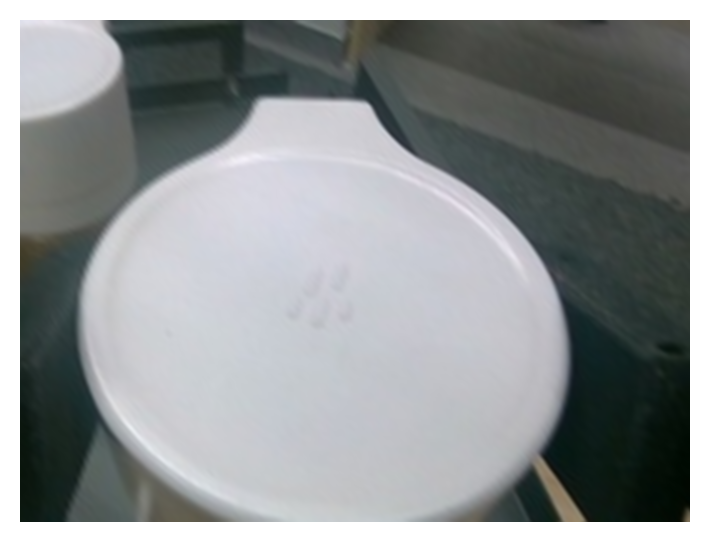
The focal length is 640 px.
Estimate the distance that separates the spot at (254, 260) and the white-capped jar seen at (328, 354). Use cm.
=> 1.7 cm.
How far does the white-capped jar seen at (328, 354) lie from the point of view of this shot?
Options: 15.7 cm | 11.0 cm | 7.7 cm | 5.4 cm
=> 7.7 cm
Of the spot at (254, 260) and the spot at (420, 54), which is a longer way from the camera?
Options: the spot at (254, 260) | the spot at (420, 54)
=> the spot at (420, 54)
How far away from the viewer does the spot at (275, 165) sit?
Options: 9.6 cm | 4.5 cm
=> 9.6 cm
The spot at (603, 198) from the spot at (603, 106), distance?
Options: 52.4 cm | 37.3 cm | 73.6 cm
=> 37.3 cm
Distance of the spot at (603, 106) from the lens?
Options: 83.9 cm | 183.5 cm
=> 183.5 cm
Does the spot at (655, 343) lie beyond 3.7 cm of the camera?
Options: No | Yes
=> Yes
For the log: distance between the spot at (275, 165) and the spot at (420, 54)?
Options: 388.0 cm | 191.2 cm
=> 191.2 cm
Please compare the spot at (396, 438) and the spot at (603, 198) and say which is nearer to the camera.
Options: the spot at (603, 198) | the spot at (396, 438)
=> the spot at (396, 438)
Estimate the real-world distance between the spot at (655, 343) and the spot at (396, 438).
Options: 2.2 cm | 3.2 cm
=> 3.2 cm
